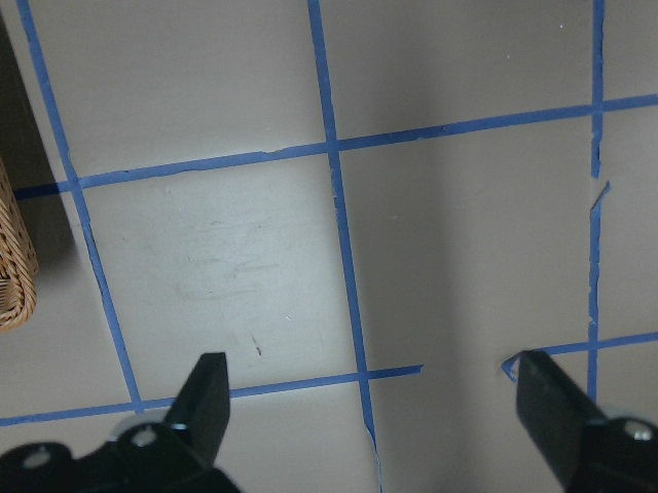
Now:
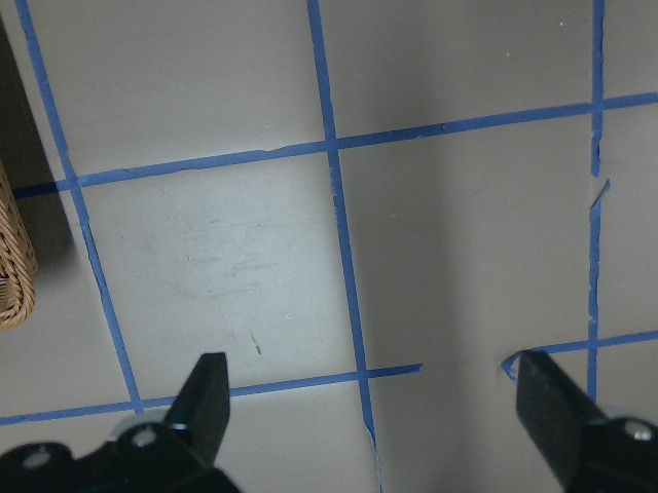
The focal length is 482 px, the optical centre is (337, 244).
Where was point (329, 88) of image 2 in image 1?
[330, 90]
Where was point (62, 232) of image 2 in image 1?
[63, 233]
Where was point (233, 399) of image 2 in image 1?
[234, 400]
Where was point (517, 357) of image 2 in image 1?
[517, 358]
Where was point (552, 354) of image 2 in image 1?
[553, 355]
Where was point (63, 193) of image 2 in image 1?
[64, 194]
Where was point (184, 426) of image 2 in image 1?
on the gripper
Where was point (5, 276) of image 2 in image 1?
[6, 277]
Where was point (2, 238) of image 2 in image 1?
[3, 239]
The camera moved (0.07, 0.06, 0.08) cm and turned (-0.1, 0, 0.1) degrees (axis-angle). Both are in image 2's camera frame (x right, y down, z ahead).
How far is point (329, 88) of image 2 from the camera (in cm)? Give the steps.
Match in image 1: (330, 90)
Lens distortion: small
Corrected for the turn = (330, 90) rotated by (0.1, 0, -0.1) degrees = (330, 89)
Disparity in x = 330 - 329 = 1 px, too small to triangulate
Depth by eye ≈ 41.3 cm
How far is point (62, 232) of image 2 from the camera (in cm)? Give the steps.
Match in image 1: (63, 233)
Lens distortion: small
Corrected for the turn = (63, 233) rotated by (0.1, 0, -0.1) degrees = (63, 233)
Disparity in x = 63 - 62 = 1 px, too small to triangulate
Depth by eye ≈ 44.5 cm
